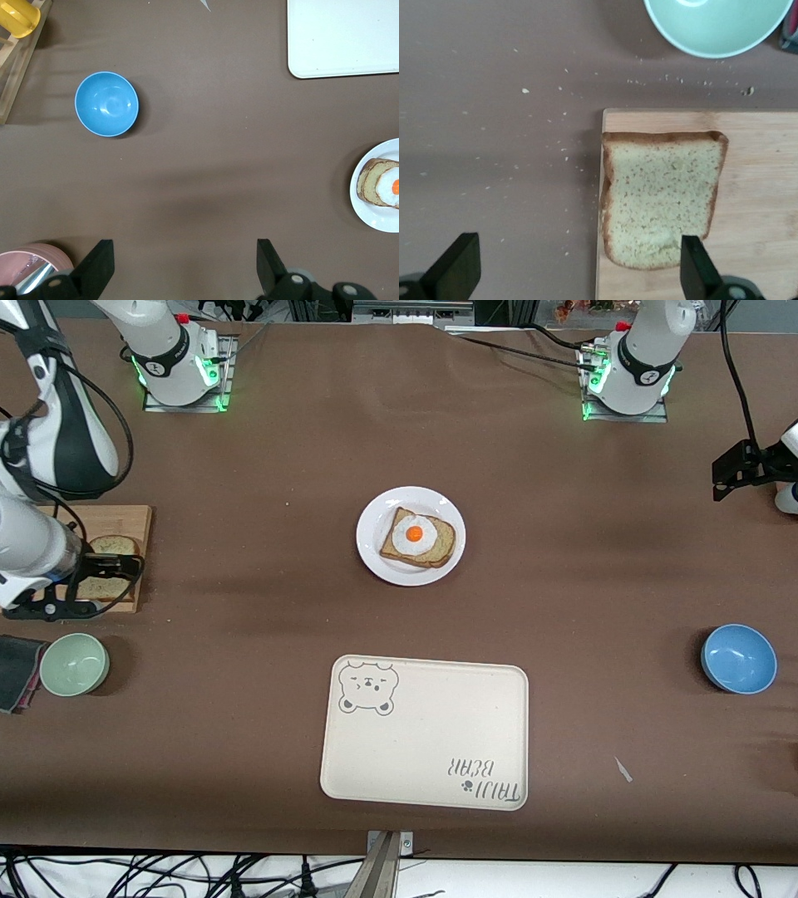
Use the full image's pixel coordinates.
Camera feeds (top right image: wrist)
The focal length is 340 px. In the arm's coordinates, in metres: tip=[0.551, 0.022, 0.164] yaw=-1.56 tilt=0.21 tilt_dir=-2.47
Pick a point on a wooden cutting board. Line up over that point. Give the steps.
Wooden cutting board: pixel (763, 171)
Spot straight below the gripper: (569, 133)
Gap right in the picture ≈ 0.193 m
Gap up in the picture ≈ -0.046 m
Picture right, in the arm's axes = (cos(yaw), sin(yaw)) = (cos(-1.56), sin(-1.56)) = (0.011, -1.000)
Picture up, in the arm's axes = (-sin(yaw), cos(yaw)) = (1.000, 0.011)
Move = gap right × picture right + gap up × picture up = 0.193 × (0.011, -1.000) + (-0.046) × (1.000, 0.011) = (-0.044, -0.194) m
Goal = tip + move = (0.551, 0.022) + (-0.044, -0.194) = (0.507, -0.172) m
Distance to move = √((-0.044)² + (-0.194)²) = 0.199 m
Already lined up (within 0.02 m)? 0.199 ≥ 0.02, so no
